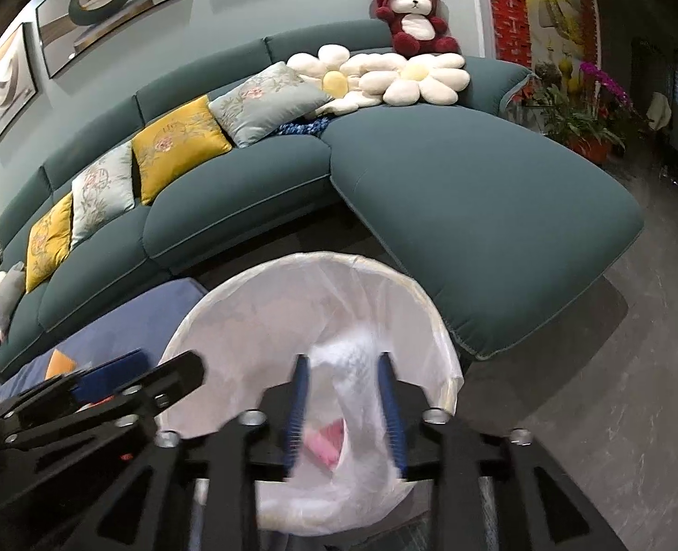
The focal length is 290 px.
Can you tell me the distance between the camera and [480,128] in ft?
2.515

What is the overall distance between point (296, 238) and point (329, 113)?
56.4 centimetres

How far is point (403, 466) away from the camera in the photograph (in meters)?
0.062

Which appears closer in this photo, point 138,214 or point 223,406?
point 223,406

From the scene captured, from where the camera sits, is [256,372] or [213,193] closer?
[256,372]

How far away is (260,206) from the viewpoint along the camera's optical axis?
89.1 centimetres

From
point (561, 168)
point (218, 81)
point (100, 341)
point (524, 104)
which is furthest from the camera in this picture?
point (524, 104)

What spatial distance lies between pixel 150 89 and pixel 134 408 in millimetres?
1626

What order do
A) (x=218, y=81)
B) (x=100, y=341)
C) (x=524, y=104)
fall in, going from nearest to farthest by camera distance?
(x=100, y=341) → (x=218, y=81) → (x=524, y=104)

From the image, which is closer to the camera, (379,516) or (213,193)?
(379,516)

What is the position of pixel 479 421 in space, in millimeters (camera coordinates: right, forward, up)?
(350, 584, -358)

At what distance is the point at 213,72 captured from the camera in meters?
1.078

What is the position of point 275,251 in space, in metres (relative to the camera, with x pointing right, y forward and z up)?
(-0.262, 1.173, 0.101)

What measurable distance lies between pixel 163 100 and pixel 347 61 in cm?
94.5

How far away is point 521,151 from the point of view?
63.7 centimetres

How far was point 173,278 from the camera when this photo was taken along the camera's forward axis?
3.190 ft

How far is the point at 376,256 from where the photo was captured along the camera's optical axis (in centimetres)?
105.6

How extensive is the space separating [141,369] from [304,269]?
189 mm

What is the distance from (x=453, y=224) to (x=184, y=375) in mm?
499

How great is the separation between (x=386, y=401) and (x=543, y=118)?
1.827 meters

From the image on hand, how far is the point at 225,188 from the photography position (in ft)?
2.796

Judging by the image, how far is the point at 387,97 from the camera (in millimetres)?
1044

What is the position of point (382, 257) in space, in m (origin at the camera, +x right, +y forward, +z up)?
(0.158, 1.045, 0.065)
